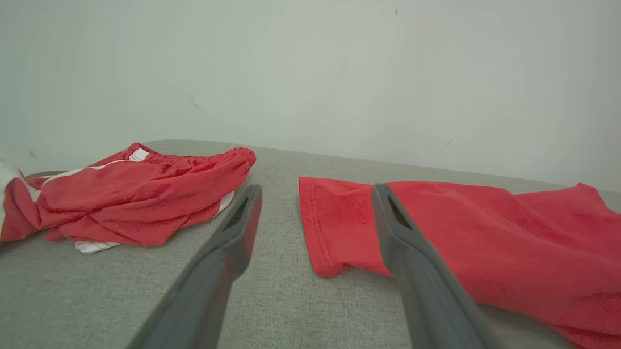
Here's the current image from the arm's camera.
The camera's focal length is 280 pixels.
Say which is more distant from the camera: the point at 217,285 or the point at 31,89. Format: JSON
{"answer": "point at 31,89"}

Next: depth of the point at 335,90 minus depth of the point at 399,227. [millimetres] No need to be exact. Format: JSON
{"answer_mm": 465}

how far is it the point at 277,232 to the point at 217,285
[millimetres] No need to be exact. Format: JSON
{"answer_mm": 197}

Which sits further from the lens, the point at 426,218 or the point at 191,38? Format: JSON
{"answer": "point at 191,38"}

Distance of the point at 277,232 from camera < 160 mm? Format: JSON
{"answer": false}

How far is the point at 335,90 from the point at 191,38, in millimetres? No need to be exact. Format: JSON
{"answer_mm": 295}

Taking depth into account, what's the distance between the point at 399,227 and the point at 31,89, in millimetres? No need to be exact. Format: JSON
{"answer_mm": 835}

